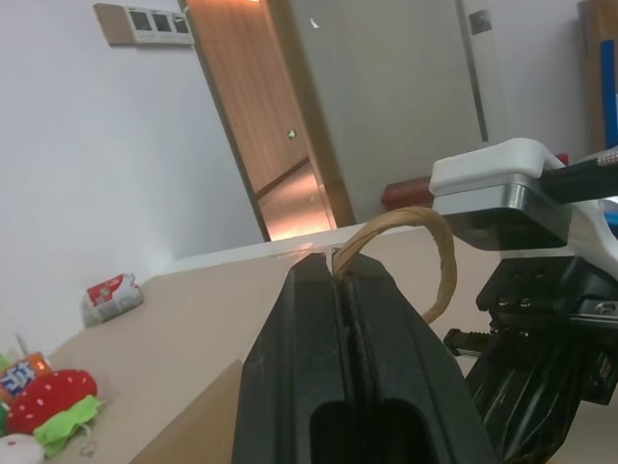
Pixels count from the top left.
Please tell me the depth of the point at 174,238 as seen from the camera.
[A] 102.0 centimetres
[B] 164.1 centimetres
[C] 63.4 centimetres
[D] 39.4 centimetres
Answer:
[A]
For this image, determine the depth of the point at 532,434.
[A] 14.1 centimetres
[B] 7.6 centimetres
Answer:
[A]
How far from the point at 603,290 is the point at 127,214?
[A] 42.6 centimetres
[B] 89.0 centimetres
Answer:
[B]
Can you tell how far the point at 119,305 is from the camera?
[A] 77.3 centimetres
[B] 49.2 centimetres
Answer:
[A]
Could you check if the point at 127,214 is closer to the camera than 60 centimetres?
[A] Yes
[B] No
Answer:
[B]
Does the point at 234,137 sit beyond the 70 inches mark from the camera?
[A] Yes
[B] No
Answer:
[B]
